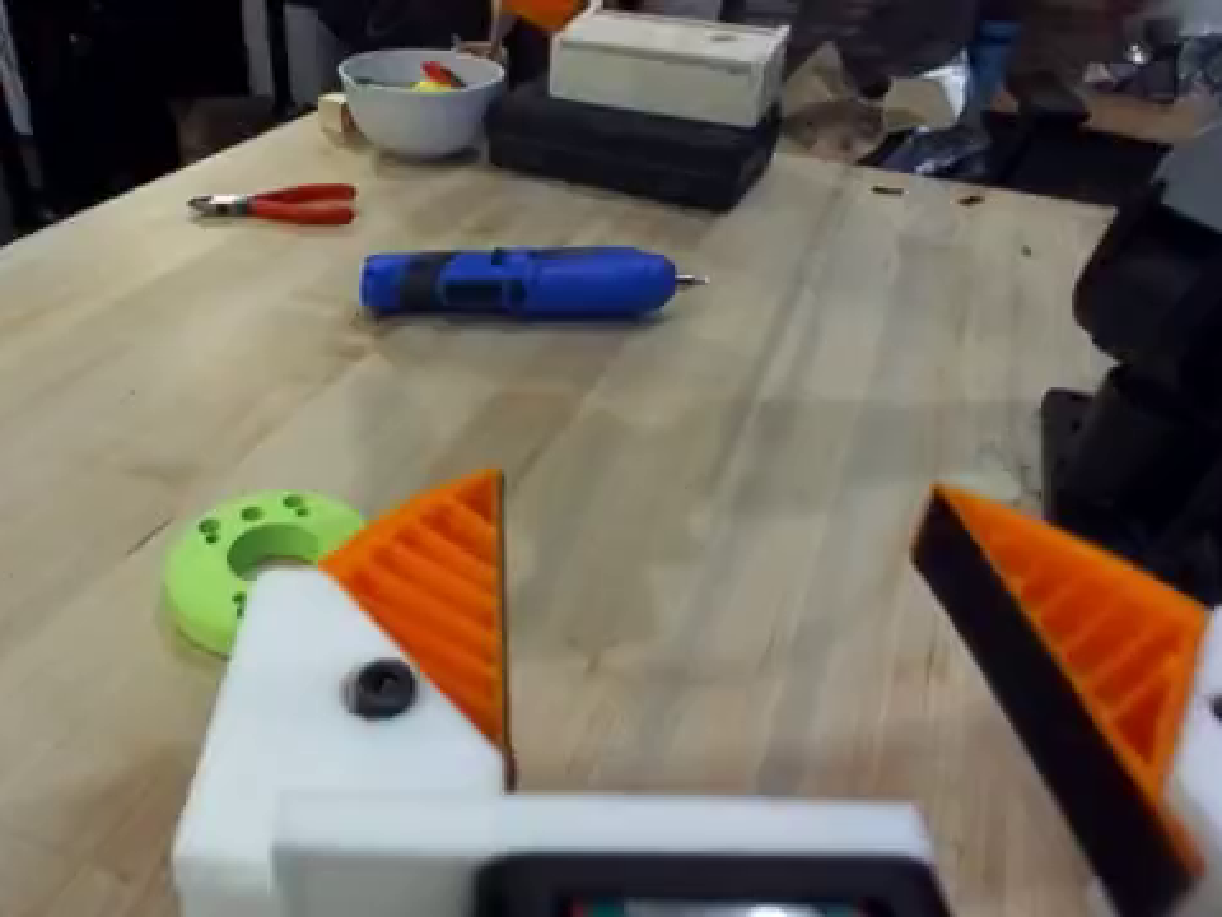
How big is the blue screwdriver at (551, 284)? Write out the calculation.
Real size ≈ 24.1 cm
Edges: (362, 284), (701, 284)
Apparent size = 701 - 362 = 339 px
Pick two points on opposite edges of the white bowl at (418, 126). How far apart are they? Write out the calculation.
Real size ≈ 12.4 cm
Edges: (350, 103), (490, 103)
Apparent size = 490 - 350 = 140 px
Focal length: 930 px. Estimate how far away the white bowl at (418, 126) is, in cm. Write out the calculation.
Depth = focal length * real size / apparent size = 930 * 12.4 / 140 = 82.4 cm
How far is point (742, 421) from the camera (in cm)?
52.6
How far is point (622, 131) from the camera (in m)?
0.781
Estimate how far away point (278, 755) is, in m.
0.120
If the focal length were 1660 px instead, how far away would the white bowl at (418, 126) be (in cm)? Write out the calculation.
Depth = focal length * real size / apparent size = 1660 * 12.4 / 140 = 147.0 cm
